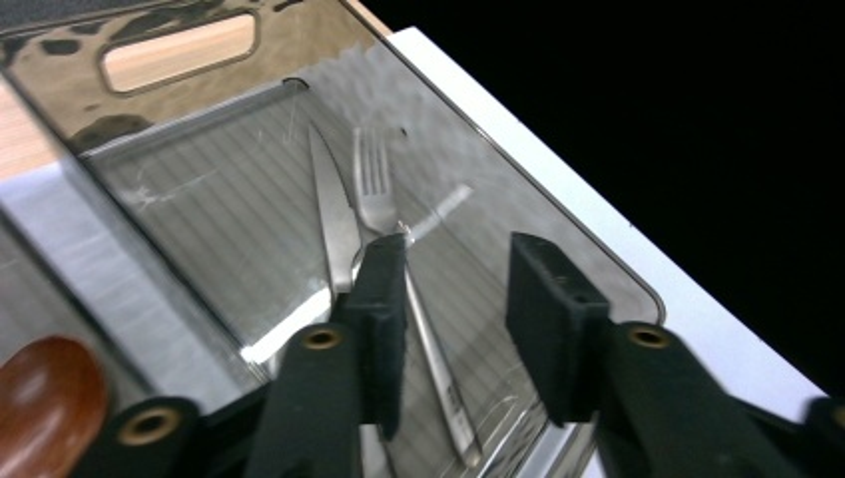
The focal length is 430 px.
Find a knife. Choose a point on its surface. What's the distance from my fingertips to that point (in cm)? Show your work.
Where the fingertips would meet: at (458, 268), depth ≈ 11.4 cm
Knife: at (333, 218), depth ≈ 25.4 cm
Forward = object depth - fingertip depth = 25.4 - 11.4 = 14.0 cm
Right of the fingertips ≈ -6.1 cm
Down from the fingertips ≈ -2.0 cm
Distance = √(forward² + right² + down²) = √(14.0² + (-6.1)² + (-2.0)²) = 15.4 cm
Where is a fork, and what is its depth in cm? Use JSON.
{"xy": [375, 188], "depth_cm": 27.5}
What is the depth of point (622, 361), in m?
0.065
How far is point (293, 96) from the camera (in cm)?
29.0
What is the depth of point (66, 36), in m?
0.177
